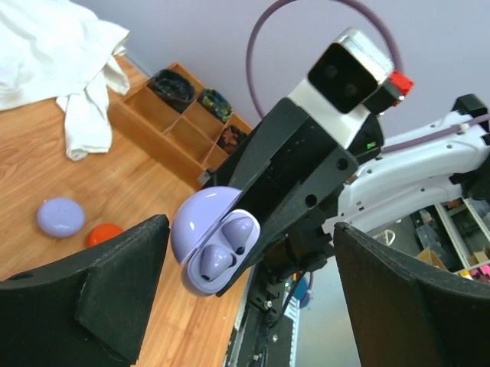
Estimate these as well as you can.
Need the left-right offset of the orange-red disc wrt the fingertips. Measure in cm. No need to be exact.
Approximately 18 centimeters to the left.
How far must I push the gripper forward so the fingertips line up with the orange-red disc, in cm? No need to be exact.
11 centimeters or so.
